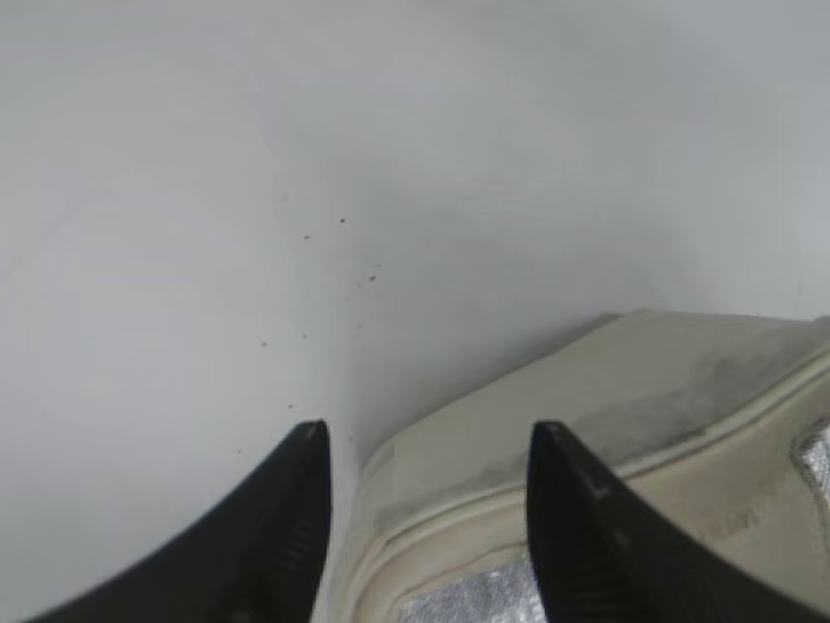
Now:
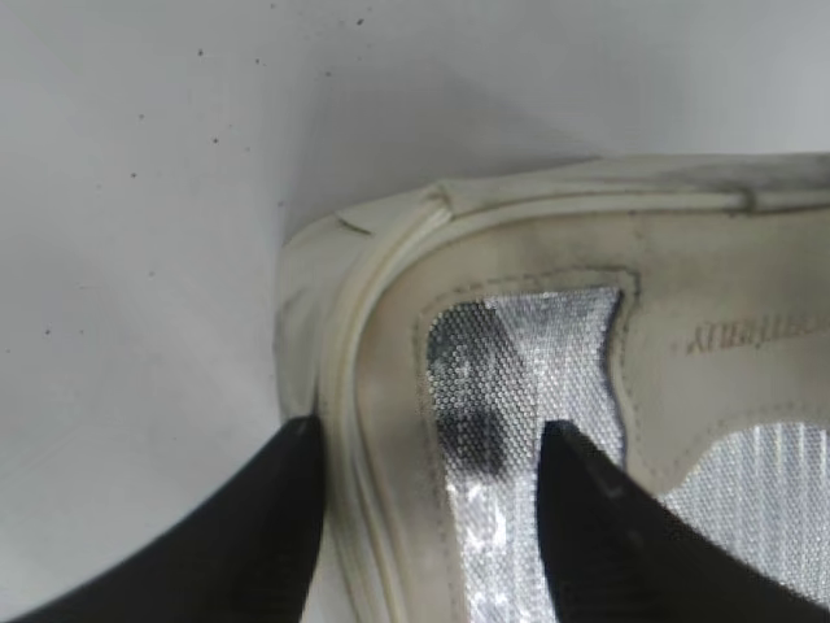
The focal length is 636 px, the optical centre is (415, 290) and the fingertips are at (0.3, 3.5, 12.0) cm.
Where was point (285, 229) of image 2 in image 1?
[359, 453]
